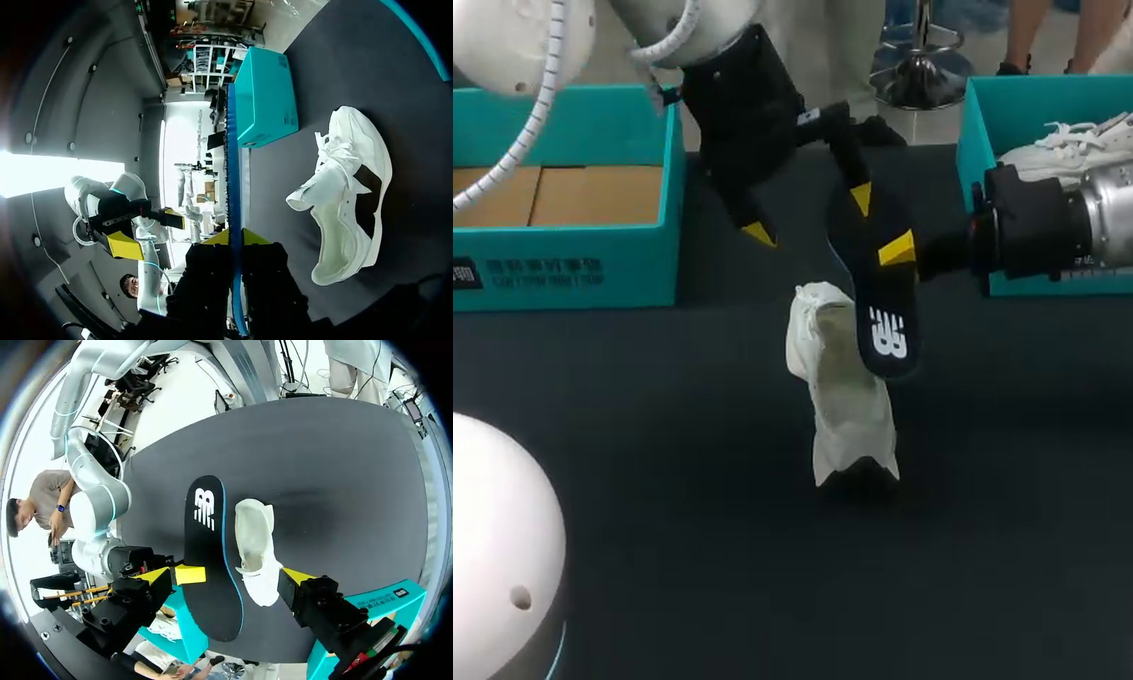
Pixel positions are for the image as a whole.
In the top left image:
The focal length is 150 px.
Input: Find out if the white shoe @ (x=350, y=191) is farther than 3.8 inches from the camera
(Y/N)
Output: Y.
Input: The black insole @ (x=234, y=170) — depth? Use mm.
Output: 72 millimeters.
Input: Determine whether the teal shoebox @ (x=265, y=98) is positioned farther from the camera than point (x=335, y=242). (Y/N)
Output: Y.
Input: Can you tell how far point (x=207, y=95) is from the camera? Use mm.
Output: 3974 millimeters.
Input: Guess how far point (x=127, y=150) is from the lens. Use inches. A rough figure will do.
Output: 131 inches.
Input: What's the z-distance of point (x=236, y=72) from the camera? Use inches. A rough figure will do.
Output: 130 inches.
